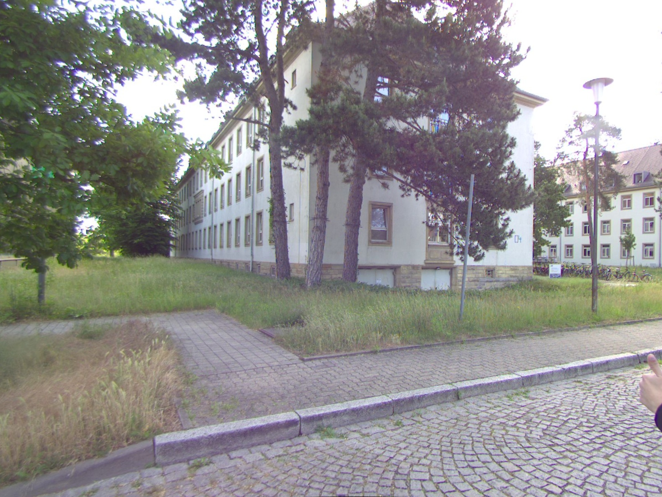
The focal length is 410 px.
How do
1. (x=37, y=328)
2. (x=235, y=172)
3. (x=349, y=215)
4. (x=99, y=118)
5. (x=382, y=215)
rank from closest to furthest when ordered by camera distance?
1. (x=99, y=118)
2. (x=37, y=328)
3. (x=349, y=215)
4. (x=382, y=215)
5. (x=235, y=172)

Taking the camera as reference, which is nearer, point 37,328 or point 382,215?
point 37,328

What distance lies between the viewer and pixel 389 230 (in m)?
22.1

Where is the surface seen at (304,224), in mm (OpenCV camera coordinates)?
(-1267, -1120, 20133)

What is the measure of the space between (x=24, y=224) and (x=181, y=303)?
18.7ft

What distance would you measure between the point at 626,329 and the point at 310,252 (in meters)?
9.58

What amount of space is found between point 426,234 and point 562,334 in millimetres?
19372

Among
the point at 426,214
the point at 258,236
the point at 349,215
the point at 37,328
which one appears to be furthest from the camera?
the point at 258,236

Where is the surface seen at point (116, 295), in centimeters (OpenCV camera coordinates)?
(-548, 115, 1084)

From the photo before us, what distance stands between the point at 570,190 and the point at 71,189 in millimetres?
74107

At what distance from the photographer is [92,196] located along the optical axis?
16.1ft

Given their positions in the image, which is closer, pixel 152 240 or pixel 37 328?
pixel 37 328

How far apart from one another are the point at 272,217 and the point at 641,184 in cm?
6149

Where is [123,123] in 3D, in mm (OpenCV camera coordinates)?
(-2411, -1403, 4947)

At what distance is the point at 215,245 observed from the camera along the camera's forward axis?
39.7 meters

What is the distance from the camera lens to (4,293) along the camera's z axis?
9229mm

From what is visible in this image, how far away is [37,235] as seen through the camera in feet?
17.1

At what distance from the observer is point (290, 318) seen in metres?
7.95

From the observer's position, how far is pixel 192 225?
53.0 metres

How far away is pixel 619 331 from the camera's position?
762 cm

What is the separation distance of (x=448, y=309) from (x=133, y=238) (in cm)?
4239

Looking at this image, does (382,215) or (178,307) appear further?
(382,215)

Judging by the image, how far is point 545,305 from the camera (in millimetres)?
9038
